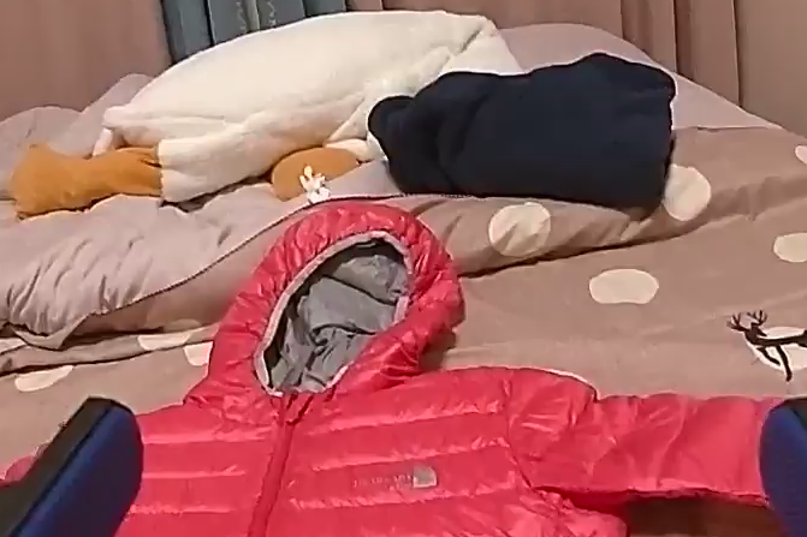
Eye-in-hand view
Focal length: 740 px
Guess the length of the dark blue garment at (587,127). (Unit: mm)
319mm
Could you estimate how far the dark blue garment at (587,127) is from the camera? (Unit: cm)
75.9cm
